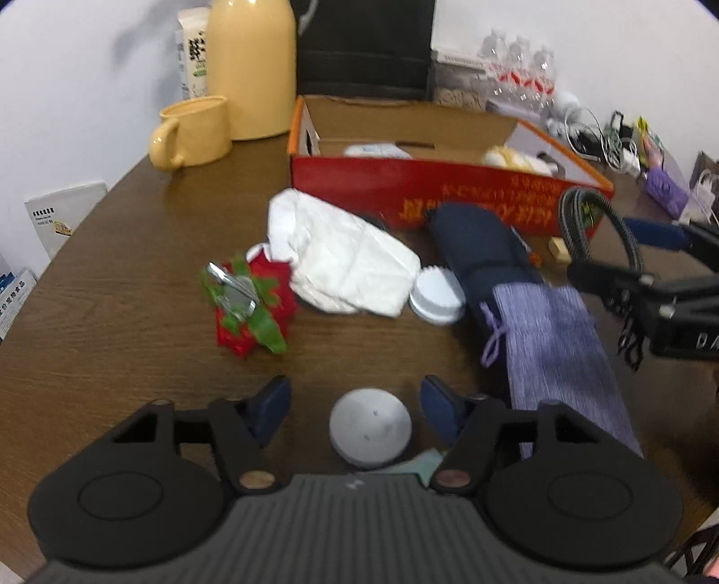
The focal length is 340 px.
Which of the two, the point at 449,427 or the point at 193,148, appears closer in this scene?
the point at 449,427

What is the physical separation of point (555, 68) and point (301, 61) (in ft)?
1.836

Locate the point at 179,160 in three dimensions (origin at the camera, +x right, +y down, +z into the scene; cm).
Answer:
(-22.8, -17.9, 36.3)

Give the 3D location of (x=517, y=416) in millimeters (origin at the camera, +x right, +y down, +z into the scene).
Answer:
(48, 35, 87)

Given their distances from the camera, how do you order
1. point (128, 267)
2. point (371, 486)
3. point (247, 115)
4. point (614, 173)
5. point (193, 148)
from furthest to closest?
point (614, 173)
point (247, 115)
point (193, 148)
point (128, 267)
point (371, 486)

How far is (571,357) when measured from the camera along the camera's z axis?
168 mm

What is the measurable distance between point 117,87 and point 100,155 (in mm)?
206

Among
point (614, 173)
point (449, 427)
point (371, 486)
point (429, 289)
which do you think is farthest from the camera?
point (614, 173)

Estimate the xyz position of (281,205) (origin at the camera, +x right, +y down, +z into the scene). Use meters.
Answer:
(-0.053, -0.066, 0.227)

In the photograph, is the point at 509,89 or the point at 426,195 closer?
the point at 426,195

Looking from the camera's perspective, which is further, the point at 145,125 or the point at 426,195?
the point at 145,125

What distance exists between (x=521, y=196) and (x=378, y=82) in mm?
406

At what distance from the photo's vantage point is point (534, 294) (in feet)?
0.574

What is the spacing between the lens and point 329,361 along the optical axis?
19.5 centimetres

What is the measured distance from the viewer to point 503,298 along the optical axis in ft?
0.555

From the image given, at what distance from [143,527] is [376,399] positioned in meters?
0.135

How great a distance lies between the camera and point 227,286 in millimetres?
183

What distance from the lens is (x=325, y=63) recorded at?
491 millimetres

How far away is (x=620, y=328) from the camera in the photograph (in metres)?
0.225

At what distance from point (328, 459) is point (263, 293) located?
0.304 feet

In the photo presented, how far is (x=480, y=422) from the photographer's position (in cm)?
8.4

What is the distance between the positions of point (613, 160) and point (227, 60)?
33.40 inches

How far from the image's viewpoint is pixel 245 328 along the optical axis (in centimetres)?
17.7
